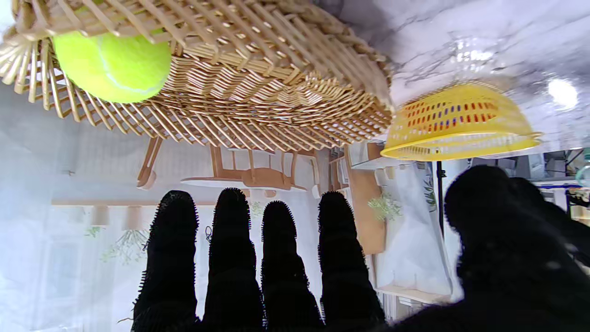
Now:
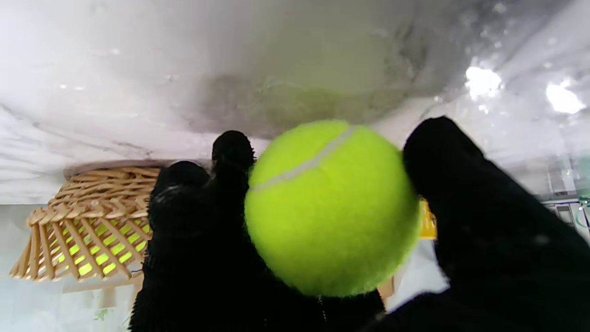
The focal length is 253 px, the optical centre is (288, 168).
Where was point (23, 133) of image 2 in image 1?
out of view
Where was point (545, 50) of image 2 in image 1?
out of view
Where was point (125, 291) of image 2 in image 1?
[117, 210]
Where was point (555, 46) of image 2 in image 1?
out of view
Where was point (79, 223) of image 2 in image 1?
out of view
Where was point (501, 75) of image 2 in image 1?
out of view
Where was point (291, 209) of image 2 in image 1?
out of view
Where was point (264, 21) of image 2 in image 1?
out of view
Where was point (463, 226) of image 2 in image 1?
on the gripper
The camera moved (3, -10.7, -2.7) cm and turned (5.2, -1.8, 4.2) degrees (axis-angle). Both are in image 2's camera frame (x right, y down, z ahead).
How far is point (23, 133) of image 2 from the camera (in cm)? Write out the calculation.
Same point in image 1: out of view, so can't triangulate
Depth ~ 11.3 cm
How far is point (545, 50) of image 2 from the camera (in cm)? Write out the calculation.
Same point in image 1: out of view, so can't triangulate
Depth ~ 7.7 cm
